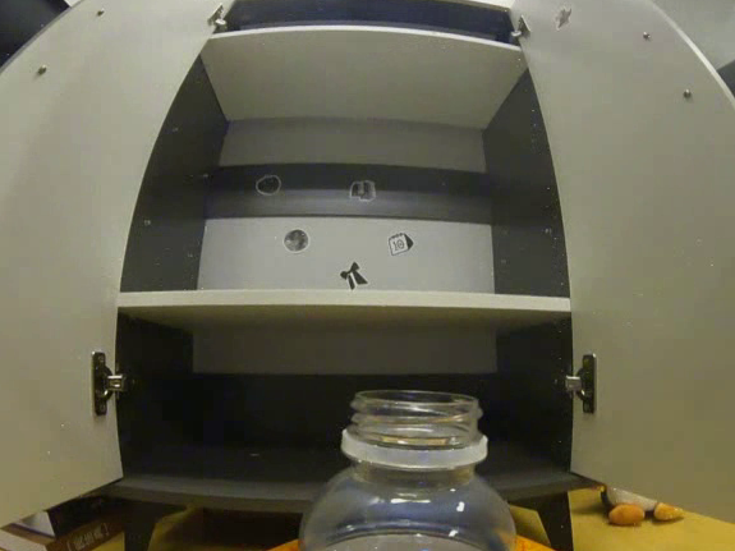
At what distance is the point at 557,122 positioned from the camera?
1.407ft

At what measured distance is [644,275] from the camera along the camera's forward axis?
10.93 inches

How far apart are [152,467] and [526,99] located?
72.8cm

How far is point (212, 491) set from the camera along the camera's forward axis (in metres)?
0.307

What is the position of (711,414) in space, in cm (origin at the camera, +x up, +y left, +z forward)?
(-9.1, -22.7, 18.3)

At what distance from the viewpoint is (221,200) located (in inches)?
26.48

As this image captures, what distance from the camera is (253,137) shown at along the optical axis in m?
0.711

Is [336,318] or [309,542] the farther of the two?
[336,318]

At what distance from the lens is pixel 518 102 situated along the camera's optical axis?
0.563m

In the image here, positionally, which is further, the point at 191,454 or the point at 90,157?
the point at 191,454

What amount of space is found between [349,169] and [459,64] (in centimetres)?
27.8

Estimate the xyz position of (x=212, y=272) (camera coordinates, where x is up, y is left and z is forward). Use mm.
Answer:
(13, 253, 640)

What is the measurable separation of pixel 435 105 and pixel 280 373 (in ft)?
1.900

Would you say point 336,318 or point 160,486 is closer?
point 160,486

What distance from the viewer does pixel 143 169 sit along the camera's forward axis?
0.373 metres

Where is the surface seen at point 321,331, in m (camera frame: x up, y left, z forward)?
(-0.090, 0.066, 0.577)

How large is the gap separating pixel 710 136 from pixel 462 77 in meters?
0.475

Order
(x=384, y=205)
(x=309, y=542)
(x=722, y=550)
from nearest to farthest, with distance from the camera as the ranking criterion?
(x=309, y=542) < (x=722, y=550) < (x=384, y=205)

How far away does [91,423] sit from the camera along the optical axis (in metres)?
0.271

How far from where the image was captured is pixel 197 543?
37.3 cm

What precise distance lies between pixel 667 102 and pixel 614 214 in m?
0.134

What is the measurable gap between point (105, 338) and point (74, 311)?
0.058 metres

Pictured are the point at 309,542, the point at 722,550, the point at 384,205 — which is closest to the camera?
the point at 309,542
